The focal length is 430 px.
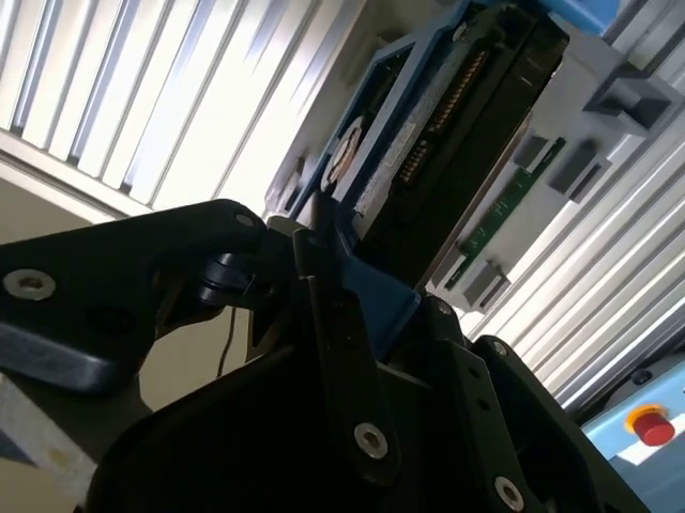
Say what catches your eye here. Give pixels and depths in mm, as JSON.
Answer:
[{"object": "disk", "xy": [448, 140], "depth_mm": 115}]

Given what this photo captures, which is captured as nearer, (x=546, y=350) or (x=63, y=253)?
(x=63, y=253)

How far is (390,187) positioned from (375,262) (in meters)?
0.02

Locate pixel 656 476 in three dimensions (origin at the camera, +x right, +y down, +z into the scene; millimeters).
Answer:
(321, 226, 427)

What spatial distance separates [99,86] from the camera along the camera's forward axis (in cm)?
30.3

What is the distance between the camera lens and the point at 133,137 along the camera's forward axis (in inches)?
12.55

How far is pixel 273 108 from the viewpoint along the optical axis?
0.31 meters

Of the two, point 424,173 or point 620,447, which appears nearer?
point 424,173

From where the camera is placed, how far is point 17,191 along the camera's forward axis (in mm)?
340

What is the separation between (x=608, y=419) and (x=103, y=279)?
45.1 centimetres

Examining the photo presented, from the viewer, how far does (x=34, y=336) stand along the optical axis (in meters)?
0.06

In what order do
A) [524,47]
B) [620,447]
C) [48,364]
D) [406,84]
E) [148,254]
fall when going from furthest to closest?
1. [620,447]
2. [406,84]
3. [524,47]
4. [148,254]
5. [48,364]

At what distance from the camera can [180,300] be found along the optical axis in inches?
3.95

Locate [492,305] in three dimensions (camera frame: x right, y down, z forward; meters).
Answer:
(0.123, 0.041, 0.344)

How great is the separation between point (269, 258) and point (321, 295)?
0.02 metres

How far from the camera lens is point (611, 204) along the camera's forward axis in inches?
13.17

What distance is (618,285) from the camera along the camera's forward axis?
370mm

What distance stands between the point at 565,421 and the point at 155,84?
1.048 feet
